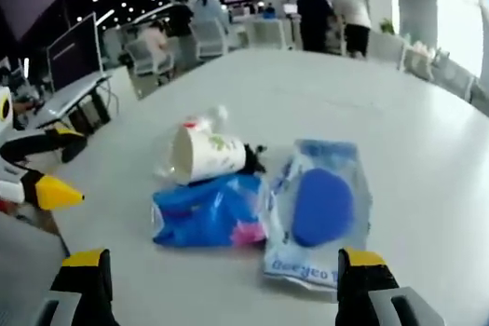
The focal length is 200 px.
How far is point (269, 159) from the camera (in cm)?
29.7
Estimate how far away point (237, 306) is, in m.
0.154
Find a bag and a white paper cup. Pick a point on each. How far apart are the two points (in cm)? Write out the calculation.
Bag: pixel (213, 213), depth ~ 20.4 cm
White paper cup: pixel (203, 156), depth ~ 22.6 cm
Gap in the image plane ~ 6.3 cm
Depth gap = 22.6 - 20.4 = 2.2 cm
Straight-line distance = sqrt(gap in the image plane**2 + depth gap**2) = sqrt(6.3**2 + 2.2**2) = 6.7 cm
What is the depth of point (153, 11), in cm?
343.9
